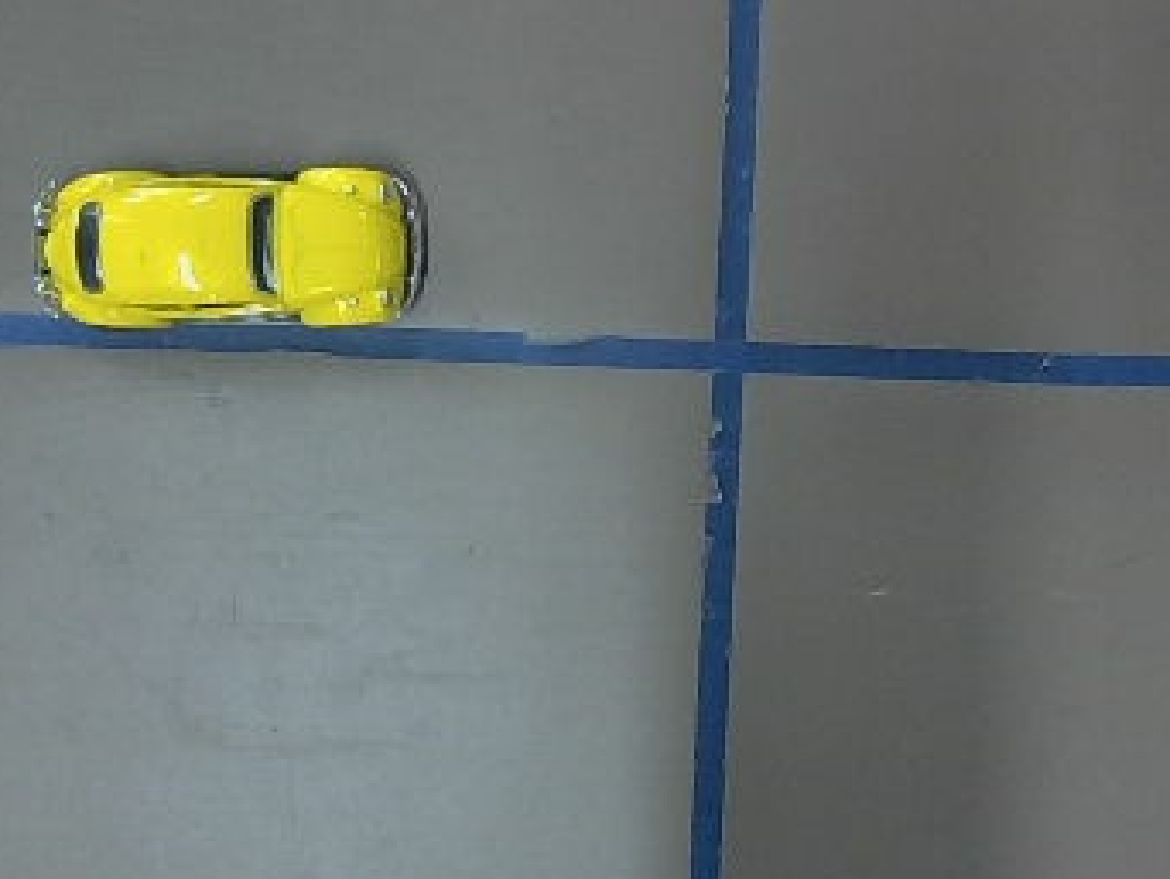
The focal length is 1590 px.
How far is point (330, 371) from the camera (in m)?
0.496
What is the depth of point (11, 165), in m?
0.486
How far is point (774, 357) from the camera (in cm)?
50.2
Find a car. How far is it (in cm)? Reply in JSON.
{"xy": [135, 247], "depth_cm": 45.3}
